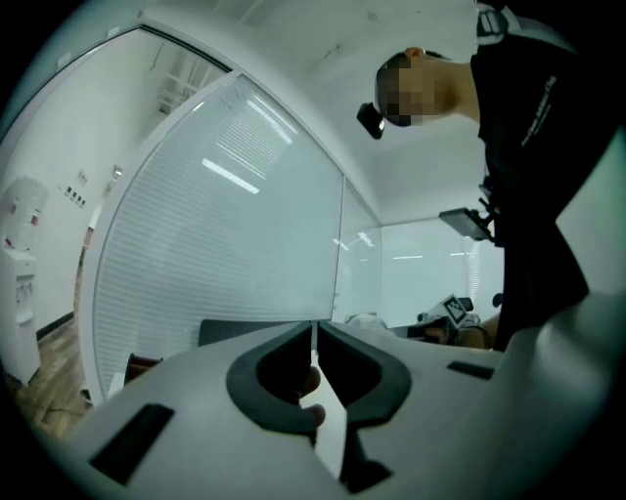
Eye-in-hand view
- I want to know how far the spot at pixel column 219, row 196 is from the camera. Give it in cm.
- 53.8 cm from the camera.
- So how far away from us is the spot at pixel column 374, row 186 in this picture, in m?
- Close to 2.134 m.
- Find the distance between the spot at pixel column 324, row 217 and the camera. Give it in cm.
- About 108.6 cm from the camera.
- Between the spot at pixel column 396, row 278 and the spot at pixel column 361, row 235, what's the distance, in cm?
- The distance is about 94.7 cm.
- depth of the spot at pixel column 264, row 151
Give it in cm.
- Somewhere near 71.9 cm.
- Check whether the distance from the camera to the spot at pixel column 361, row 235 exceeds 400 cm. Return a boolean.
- false
